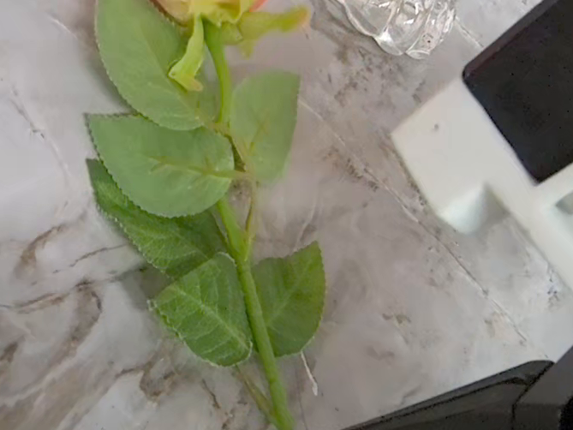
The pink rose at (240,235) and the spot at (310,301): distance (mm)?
34 millimetres
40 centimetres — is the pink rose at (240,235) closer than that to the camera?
yes
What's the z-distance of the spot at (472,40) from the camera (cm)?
40 centimetres
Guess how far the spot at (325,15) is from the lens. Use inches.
12 inches
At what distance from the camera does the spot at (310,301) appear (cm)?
22 centimetres
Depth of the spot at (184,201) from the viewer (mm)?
200 millimetres
